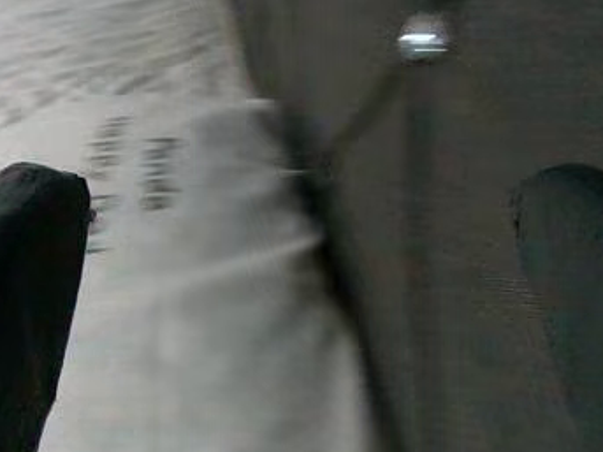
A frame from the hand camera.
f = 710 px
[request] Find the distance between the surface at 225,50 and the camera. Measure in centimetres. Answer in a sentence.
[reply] The estimated depth of the surface at 225,50 from the camera is 91.5 centimeters.
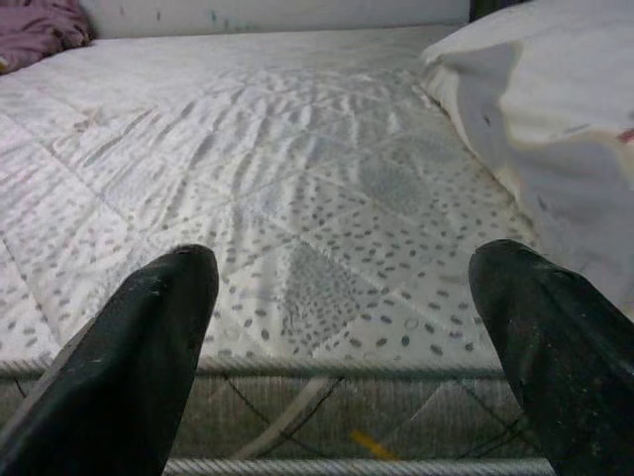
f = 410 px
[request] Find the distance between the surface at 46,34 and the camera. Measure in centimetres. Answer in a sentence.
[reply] The estimated depth of the surface at 46,34 from the camera is 117.8 centimeters.
